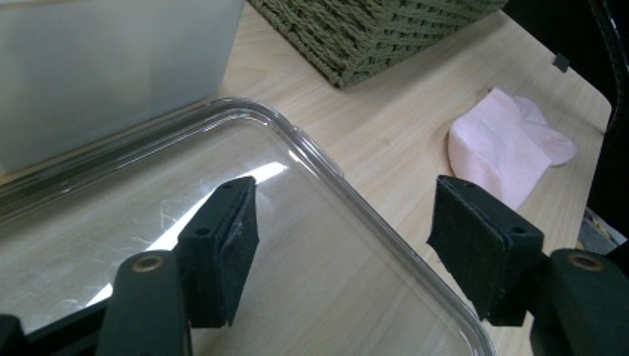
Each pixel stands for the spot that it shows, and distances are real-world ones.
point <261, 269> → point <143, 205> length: 59 mm
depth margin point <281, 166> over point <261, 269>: 31 mm
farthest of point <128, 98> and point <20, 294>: point <128, 98>
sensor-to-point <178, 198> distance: 146 mm
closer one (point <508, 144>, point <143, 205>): point <143, 205>
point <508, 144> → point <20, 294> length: 319 mm
